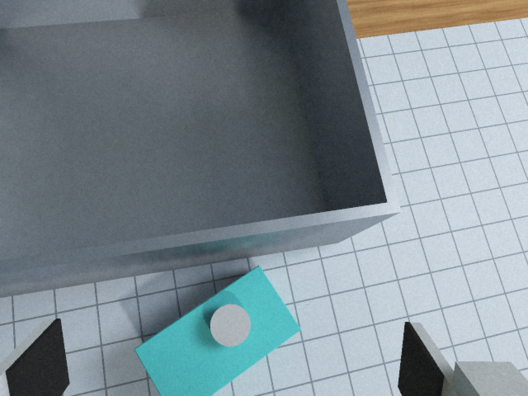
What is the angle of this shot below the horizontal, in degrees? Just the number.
74

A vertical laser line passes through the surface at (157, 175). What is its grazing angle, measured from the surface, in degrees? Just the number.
90

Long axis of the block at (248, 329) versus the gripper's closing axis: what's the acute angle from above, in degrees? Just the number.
34

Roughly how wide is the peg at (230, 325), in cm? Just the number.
2

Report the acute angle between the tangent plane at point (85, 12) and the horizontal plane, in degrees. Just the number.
90

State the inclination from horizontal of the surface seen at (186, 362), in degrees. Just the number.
0

